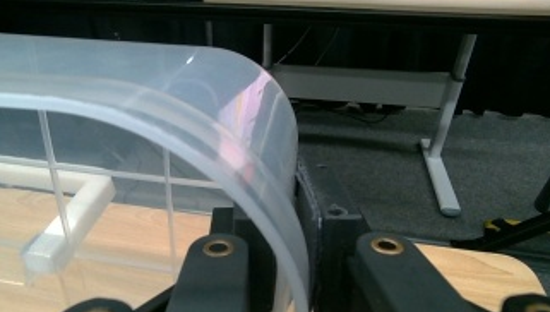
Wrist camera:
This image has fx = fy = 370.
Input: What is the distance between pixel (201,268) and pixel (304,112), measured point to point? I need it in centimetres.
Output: 202.5 cm
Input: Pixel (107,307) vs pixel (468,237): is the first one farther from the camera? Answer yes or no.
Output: no
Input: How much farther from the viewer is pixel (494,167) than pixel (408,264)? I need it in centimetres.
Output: 163.1 cm
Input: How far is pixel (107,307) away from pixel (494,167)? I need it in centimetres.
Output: 191.9 cm
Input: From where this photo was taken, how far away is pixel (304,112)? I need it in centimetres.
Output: 207.0 cm
